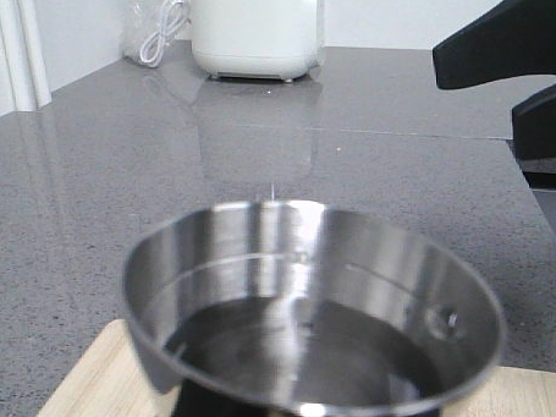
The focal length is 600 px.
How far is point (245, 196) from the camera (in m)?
0.563
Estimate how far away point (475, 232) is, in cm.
50.2
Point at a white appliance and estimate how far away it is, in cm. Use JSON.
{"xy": [258, 28], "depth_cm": 91.3}
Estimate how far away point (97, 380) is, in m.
0.302
